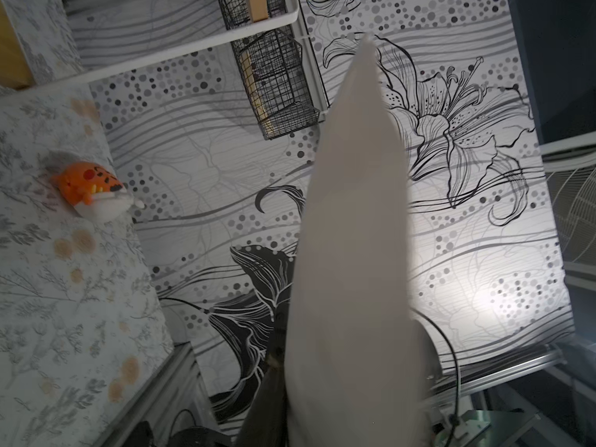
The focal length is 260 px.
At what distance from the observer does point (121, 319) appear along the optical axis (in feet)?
1.47

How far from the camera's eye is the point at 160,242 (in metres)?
0.62

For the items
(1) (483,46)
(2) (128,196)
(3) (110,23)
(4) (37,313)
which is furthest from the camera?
(1) (483,46)

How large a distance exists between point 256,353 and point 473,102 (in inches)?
30.46

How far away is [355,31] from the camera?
0.62 m

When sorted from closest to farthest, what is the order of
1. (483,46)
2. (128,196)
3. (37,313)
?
(37,313)
(128,196)
(483,46)

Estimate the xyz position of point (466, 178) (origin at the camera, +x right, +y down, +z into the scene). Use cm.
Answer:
(41.1, -10.2, 64.2)

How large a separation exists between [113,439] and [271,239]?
1.896ft

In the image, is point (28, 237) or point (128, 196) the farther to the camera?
point (128, 196)

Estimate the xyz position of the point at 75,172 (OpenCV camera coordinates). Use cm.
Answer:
(-32.1, -7.0, 38.1)

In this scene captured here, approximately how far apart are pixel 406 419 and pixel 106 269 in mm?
518

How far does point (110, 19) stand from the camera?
57.7 centimetres

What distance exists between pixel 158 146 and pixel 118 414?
0.49 metres

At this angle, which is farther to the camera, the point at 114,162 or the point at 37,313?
the point at 114,162

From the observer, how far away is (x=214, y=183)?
62.1 cm

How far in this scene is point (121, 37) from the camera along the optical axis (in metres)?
0.58

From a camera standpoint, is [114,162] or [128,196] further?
[114,162]

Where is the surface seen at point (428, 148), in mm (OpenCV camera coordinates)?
(316, -170, 637)

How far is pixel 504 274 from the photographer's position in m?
0.65

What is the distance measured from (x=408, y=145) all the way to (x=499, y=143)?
8.71 inches

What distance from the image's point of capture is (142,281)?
21.29 inches

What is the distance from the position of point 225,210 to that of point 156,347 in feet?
0.99

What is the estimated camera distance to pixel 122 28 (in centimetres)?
58.1
